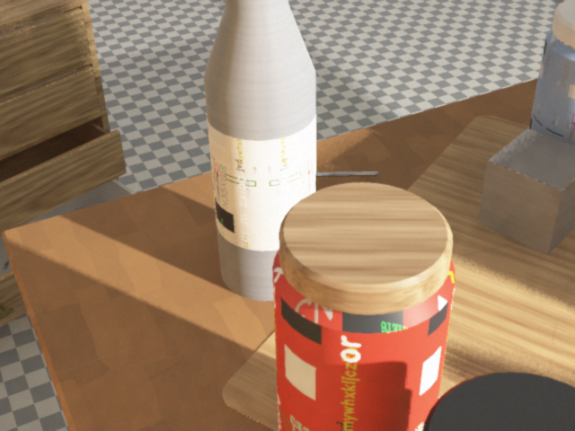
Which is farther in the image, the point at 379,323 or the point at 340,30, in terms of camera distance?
the point at 340,30

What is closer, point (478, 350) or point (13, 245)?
point (478, 350)

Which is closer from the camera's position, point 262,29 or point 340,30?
point 262,29

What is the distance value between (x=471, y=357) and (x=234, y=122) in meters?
0.19

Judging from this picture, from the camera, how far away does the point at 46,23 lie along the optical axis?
1.52 m

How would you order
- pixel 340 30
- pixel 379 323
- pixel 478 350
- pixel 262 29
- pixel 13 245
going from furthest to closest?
pixel 340 30 → pixel 13 245 → pixel 478 350 → pixel 262 29 → pixel 379 323

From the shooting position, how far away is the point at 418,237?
0.32m

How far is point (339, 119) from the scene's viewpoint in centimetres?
238.8

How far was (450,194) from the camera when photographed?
58.4 centimetres

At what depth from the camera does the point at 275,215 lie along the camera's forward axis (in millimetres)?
462

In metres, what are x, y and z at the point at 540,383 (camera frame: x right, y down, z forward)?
(0.086, 0.058, 0.281)

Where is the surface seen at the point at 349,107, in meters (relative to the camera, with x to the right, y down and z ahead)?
(0.183, -0.321, 2.444)

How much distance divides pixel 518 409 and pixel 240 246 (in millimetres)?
236

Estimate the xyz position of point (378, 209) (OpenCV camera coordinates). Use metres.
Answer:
(0.037, -0.002, 0.330)

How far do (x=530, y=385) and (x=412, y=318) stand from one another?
0.160 feet

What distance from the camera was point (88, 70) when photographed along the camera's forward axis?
64.13 inches

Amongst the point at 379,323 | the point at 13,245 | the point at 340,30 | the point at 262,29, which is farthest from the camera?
the point at 340,30

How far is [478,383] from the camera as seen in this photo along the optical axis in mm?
282

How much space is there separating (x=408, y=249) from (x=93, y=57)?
4.704 ft

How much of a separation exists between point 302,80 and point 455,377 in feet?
0.59

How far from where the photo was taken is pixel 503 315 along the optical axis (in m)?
0.49

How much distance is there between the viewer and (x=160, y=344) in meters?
0.47

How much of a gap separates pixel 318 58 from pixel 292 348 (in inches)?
95.96
